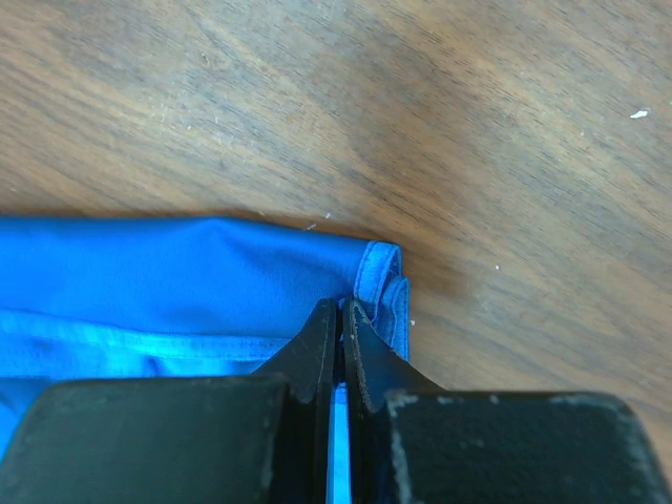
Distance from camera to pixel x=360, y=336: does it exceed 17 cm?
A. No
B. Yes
A
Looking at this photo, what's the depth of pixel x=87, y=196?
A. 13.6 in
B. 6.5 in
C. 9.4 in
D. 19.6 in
B
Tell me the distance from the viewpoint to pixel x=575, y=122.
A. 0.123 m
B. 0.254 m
A
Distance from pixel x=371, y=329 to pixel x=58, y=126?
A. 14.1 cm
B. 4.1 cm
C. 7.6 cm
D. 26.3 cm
A
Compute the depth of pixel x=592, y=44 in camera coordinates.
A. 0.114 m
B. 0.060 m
A
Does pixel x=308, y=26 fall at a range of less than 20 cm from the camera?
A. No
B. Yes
B
